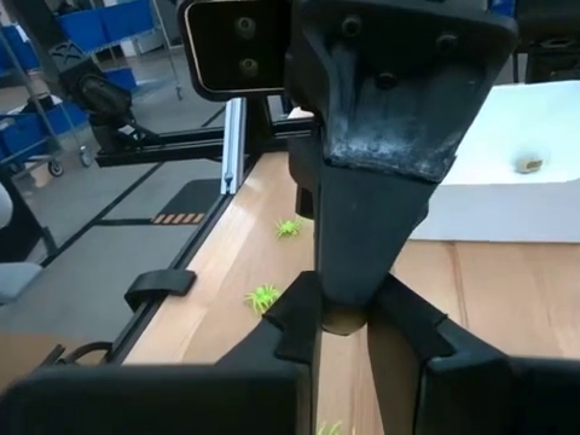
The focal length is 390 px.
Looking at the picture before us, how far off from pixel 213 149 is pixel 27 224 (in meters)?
2.057

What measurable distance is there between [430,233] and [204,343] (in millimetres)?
193

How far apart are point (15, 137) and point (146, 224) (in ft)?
5.109

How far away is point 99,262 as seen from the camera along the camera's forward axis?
1966mm

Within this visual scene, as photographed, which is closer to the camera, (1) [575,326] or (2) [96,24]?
(1) [575,326]

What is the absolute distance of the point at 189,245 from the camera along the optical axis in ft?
1.279

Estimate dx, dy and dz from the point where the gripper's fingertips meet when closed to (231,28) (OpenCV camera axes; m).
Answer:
(-0.035, -0.089, 0.037)

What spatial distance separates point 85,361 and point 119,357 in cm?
2.3

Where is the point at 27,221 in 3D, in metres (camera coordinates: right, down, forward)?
(-1.432, 0.023, 2.149)

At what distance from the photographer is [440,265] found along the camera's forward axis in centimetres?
29.5

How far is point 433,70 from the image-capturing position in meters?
0.096

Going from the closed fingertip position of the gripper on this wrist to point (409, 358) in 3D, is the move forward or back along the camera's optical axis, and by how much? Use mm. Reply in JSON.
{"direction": "back", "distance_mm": 42}

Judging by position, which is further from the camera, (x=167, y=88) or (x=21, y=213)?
(x=167, y=88)

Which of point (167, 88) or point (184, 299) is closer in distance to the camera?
point (184, 299)

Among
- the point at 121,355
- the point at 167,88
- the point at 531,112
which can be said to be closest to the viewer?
the point at 121,355

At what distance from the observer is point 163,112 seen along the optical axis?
11.929ft

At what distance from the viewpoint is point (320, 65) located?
9.6cm

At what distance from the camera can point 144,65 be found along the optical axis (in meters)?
3.915

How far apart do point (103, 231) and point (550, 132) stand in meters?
2.308

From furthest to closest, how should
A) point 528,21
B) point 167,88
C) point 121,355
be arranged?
1. point 167,88
2. point 528,21
3. point 121,355

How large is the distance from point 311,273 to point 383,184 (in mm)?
30

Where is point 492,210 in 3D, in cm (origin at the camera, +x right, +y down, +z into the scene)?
(14.9, -0.5, 28.4)

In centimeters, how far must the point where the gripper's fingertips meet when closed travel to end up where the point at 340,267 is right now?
1.5

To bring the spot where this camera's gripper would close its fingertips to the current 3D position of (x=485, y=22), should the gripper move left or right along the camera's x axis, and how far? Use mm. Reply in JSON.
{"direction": "right", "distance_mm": 33}

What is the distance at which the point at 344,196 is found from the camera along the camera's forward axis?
0.312ft

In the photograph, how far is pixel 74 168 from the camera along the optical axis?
3304mm

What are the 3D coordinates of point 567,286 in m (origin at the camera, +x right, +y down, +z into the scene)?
(0.184, 0.046, 0.253)
